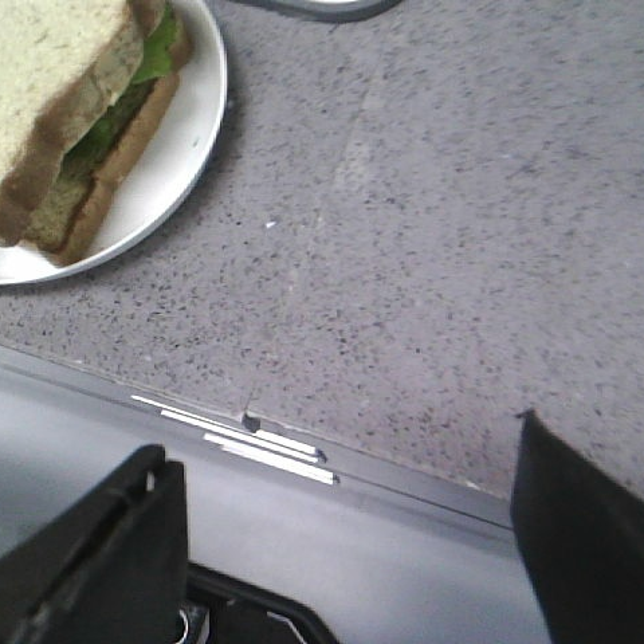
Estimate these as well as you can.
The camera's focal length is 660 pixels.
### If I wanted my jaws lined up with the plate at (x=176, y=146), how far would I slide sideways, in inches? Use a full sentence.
Measured left/right from the fingertips, the plate at (x=176, y=146) sits 3.0 inches left.

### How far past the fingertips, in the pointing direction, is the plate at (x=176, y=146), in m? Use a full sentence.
Along the tool axis, the plate at (x=176, y=146) sits beyond the tool tip by 0.215 metres.

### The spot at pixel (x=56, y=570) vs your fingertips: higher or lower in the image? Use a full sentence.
In the image, the spot at pixel (x=56, y=570) appears lower than the fingertips.

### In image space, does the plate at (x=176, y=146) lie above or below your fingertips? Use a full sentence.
The plate at (x=176, y=146) appears above the fingertips in the photo.

